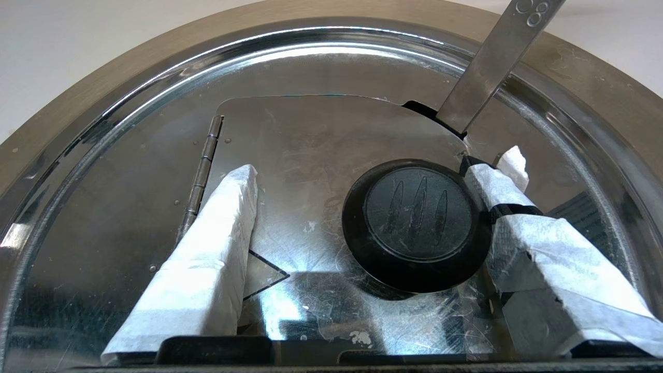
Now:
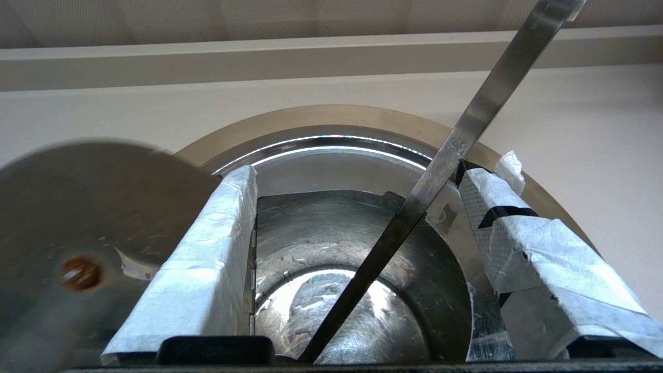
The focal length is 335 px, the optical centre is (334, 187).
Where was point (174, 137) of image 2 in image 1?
[114, 37]
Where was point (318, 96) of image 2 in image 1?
out of view
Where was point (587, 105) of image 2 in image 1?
out of view
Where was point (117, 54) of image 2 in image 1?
out of view
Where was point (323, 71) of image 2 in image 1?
out of view
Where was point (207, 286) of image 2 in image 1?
on the gripper
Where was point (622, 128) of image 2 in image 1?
out of view
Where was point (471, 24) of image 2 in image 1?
out of view
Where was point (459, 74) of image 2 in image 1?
out of view
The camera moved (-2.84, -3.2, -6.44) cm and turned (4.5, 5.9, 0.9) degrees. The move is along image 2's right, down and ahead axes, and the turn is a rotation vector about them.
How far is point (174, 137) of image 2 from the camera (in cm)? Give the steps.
Same point in image 1: (114, 37)
Lens distortion: small
Corrected for the turn = (114, 37) rotated by (-4.5, -5.9, -0.9) degrees = (67, 61)
Parallax in x = 67 − 174 = -107 px
Pixels from centre = 67 − 334 = -267 px
Depth = (focal length × move right − pixels from centre × move ahead) ÷ parallax = (335 × (-2.84) − (-267) × (-6.44)) ÷ (-107) = (-951.4 − 1719.48) ÷ (-107) = -2670.88 ÷ (-107) = 25.0 cm
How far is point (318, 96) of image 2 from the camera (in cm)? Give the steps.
Same point in image 1: out of view, so can't triangulate
Estimated depth ≈ 26.5 cm
